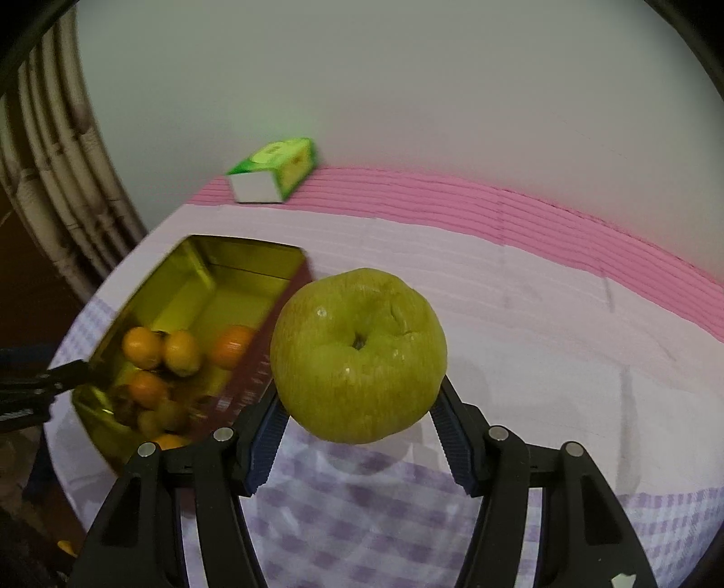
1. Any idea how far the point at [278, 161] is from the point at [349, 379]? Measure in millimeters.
369 millimeters.
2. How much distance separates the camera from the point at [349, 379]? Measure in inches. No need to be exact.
3 inches.
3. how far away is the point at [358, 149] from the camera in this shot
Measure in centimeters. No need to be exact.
40 centimeters.
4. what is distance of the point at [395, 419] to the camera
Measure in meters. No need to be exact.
0.08 meters.
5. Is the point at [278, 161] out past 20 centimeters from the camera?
Yes.
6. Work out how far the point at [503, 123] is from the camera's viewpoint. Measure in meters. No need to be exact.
0.28 meters.
